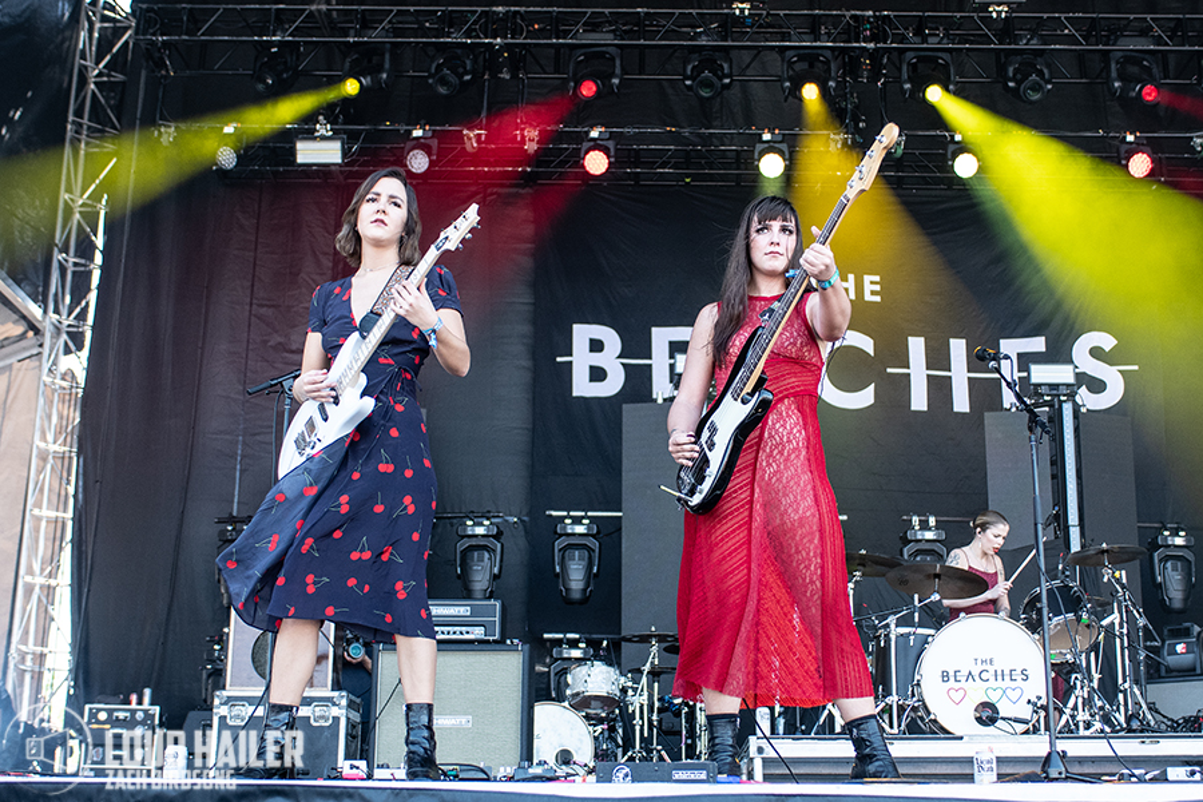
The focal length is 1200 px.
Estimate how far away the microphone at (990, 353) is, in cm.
487.1
